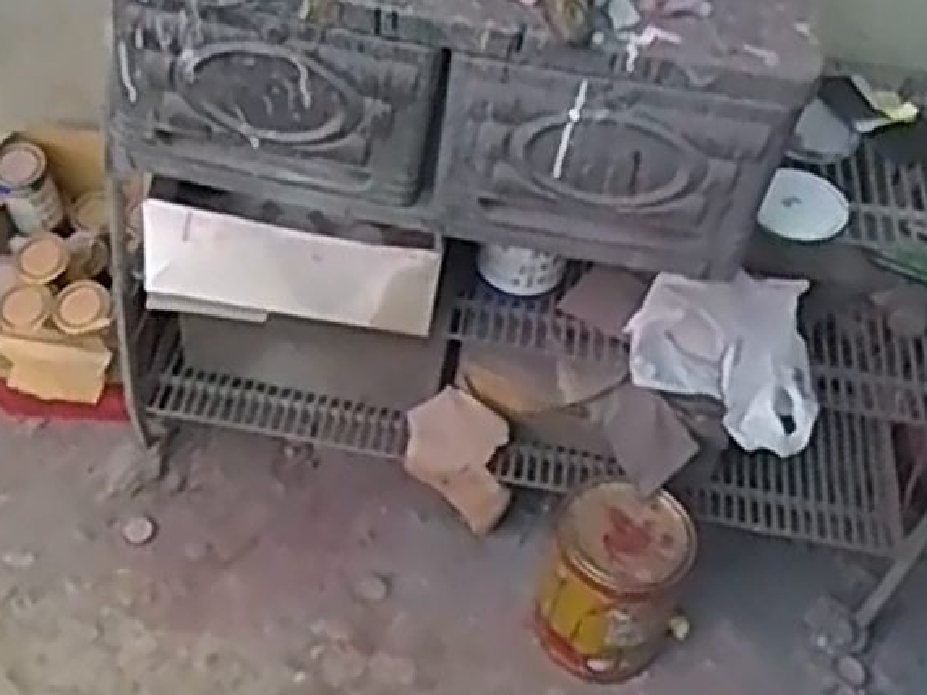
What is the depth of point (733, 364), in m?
1.29
